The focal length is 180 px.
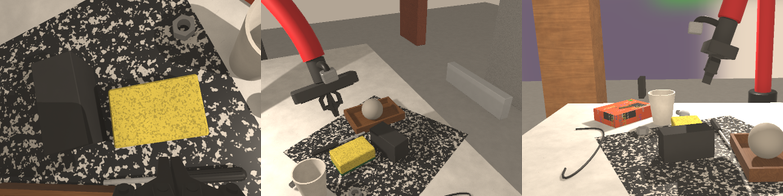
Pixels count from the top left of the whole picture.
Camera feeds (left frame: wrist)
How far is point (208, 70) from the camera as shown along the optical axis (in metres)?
0.22

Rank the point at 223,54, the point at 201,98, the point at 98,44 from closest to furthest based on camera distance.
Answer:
1. the point at 201,98
2. the point at 223,54
3. the point at 98,44

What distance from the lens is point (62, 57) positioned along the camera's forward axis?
201 mm

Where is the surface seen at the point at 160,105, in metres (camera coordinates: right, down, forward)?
(0.031, 0.007, 0.189)

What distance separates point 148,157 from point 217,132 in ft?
0.28

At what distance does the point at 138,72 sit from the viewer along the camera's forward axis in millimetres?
238

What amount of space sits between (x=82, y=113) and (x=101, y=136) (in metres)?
0.04

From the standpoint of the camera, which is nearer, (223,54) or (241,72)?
(241,72)

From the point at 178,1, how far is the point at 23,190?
302mm

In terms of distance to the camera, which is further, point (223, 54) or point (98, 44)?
point (98, 44)

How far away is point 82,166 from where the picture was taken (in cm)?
23.6

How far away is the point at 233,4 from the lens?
0.23 metres

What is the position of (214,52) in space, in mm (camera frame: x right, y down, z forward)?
(104, -57, 221)

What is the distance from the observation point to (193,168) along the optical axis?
0.21 metres

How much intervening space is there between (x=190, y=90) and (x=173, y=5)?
12.9cm

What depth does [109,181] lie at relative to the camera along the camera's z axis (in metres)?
0.22

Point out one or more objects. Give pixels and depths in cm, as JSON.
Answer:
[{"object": "sponge", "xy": [157, 112], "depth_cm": 18.9}, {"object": "screwdriver", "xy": [196, 174], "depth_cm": 19.2}, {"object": "nut", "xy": [185, 22], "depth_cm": 22.8}]

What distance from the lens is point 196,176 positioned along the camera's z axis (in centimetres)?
19.1
